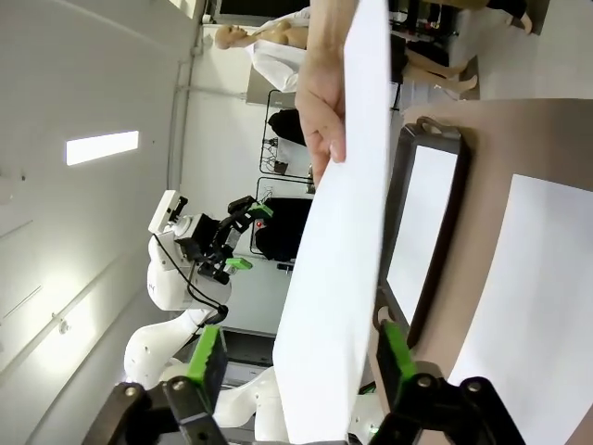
Tell me the distance from the viewpoint to point (149, 74).
(1) 14 feet
(2) 10 feet
=> (2)
For this image, determine the depth of point (405, 67).
(1) 19 feet
(2) 3 feet
(3) 11 feet
(4) 6 feet
=> (4)
Point (106, 33) from point (149, 74), distance?
(1) 3 feet
(2) 2 feet
(3) 5 feet
(4) 1 foot
=> (1)
I'd like the distance from the camera to point (106, 33).
(1) 11 feet
(2) 7 feet
=> (2)
In this picture, how far from the camera is point (227, 184)?
(1) 10 feet
(2) 14 feet
=> (2)
